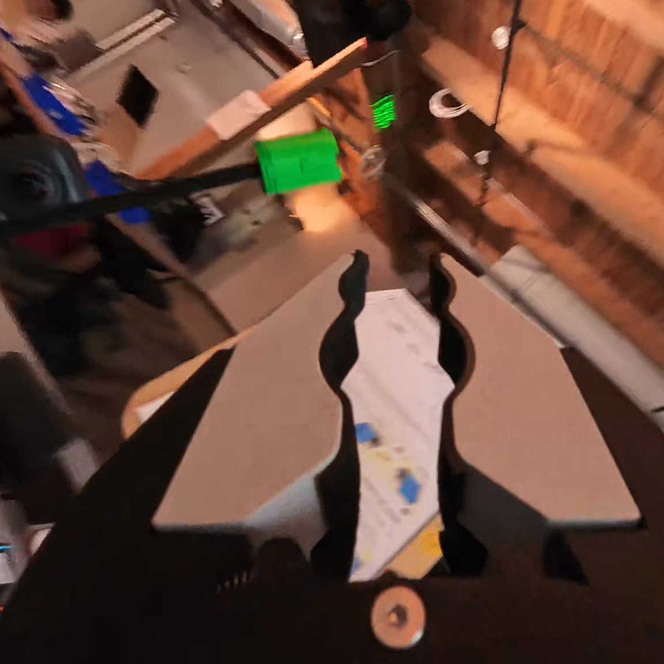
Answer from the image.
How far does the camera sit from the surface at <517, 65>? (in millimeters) 3120 millimeters.
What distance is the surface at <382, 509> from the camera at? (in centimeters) 50.0 centimeters.
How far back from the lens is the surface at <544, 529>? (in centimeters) 6.2 centimeters.
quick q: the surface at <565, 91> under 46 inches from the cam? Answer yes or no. No.
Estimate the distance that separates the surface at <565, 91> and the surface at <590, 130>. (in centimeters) 32.4 centimeters.
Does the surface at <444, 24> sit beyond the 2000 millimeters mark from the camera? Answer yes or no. Yes.
